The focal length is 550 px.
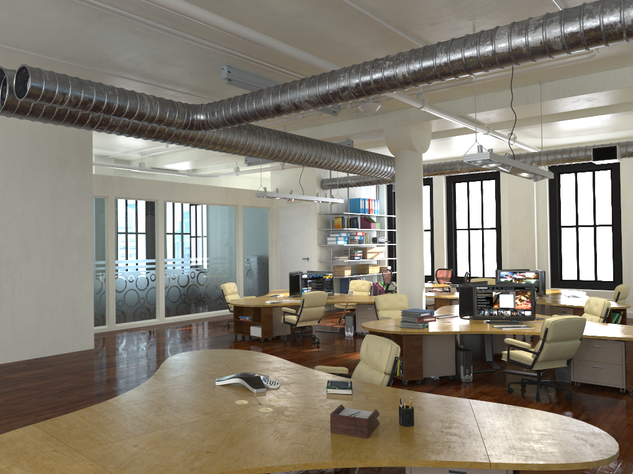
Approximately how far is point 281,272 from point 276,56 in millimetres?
9773

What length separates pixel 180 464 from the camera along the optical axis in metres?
2.82

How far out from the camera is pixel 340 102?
233 inches

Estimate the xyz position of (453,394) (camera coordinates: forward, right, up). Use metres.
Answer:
(7.37, 1.66, -1.97)

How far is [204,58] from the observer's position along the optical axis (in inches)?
287

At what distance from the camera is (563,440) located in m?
3.55

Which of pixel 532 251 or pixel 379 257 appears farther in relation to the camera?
pixel 379 257

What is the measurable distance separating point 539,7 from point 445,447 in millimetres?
5180

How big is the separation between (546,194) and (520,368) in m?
8.50

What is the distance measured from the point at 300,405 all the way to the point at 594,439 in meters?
1.75

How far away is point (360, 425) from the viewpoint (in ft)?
11.1

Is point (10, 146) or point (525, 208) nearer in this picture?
point (10, 146)

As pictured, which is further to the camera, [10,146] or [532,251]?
[532,251]

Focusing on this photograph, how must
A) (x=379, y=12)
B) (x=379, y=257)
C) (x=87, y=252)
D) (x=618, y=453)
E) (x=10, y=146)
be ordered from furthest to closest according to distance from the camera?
1. (x=379, y=257)
2. (x=87, y=252)
3. (x=10, y=146)
4. (x=379, y=12)
5. (x=618, y=453)

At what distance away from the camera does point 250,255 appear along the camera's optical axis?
15.9 meters

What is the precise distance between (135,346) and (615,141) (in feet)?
42.0

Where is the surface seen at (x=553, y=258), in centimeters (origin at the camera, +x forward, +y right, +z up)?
(1638, 623, -58)

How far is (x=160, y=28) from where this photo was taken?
20.3 feet

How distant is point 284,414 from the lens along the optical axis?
3.77m

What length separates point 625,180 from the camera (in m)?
15.4

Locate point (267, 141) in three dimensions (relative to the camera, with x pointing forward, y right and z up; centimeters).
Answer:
(882, -79, 153)

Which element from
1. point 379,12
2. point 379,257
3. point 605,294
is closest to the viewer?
point 379,12

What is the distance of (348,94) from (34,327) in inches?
258
